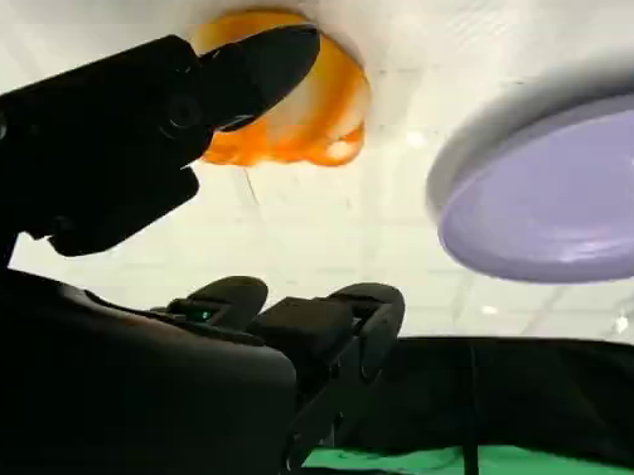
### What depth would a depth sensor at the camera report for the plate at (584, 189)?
31.6 cm

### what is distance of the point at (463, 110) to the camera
26.6 cm

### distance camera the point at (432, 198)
33.7 cm

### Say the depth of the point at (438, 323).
55.4 cm

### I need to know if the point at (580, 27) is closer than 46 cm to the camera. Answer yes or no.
yes

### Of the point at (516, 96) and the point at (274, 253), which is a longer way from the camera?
the point at (274, 253)

